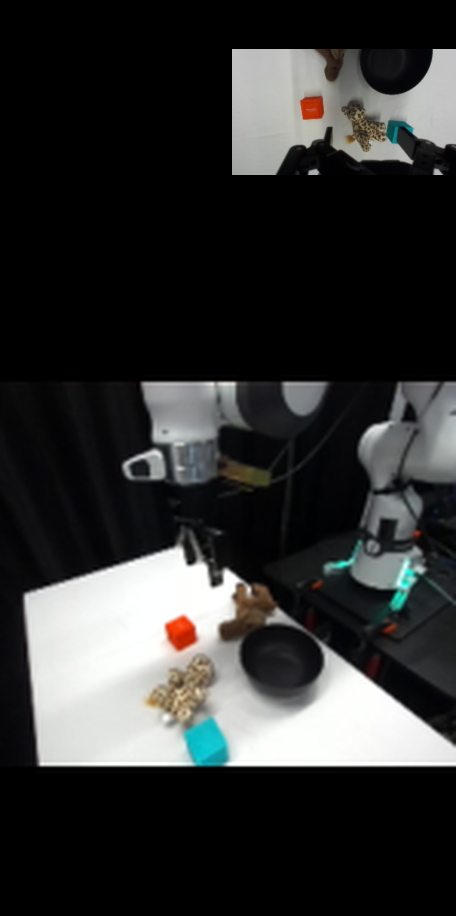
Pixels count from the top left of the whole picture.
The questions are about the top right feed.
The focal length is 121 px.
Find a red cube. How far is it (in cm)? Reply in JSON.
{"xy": [312, 107], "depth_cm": 33.6}
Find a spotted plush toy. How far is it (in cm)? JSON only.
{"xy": [363, 126], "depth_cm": 35.6}
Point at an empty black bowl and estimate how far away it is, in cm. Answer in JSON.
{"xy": [395, 70], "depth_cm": 36.0}
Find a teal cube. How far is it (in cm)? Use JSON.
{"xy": [394, 130], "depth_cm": 35.9}
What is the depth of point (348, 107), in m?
0.39
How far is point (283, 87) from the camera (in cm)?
36.9
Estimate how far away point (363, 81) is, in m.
0.37
